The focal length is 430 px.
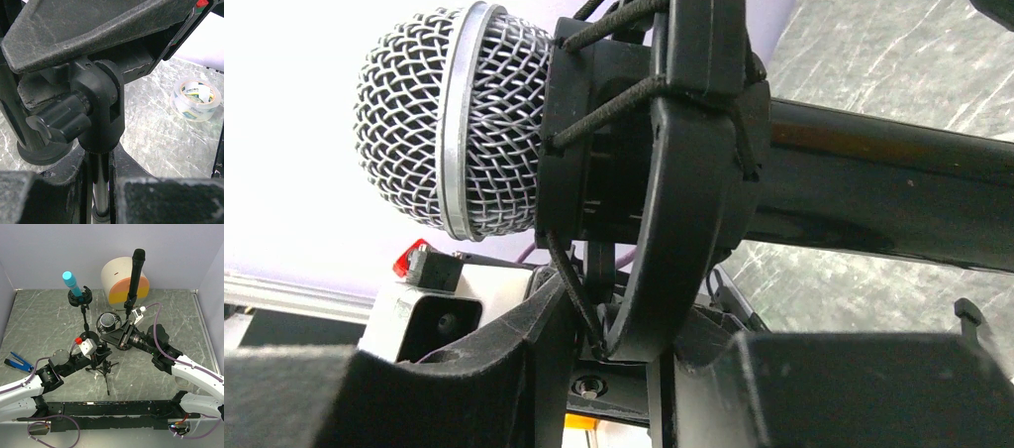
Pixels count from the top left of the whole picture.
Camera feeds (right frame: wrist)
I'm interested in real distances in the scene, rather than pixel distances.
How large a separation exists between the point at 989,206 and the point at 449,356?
0.455 ft

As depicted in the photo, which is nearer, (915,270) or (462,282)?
(462,282)

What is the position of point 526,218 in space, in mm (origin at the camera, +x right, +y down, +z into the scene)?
(-23, -1, 108)

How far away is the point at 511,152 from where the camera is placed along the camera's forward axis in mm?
98

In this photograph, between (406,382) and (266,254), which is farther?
(266,254)

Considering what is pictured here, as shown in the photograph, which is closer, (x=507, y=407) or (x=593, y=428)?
(x=507, y=407)

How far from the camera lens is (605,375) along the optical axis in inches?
6.91

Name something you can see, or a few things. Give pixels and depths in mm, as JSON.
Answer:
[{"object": "black shock mount", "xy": [686, 183], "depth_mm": 66}]

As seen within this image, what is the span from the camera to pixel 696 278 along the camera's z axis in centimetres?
7.2

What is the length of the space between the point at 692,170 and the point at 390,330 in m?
0.158

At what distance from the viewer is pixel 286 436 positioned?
0.030 metres

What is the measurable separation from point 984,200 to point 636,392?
13.3cm

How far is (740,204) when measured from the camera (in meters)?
0.088

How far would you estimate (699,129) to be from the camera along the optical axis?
6.6 cm

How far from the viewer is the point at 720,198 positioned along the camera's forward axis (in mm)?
67

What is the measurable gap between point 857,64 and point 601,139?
50.3 centimetres

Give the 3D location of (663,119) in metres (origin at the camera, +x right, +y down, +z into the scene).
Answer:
(0.007, -0.016, 0.066)

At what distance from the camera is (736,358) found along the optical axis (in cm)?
3.6
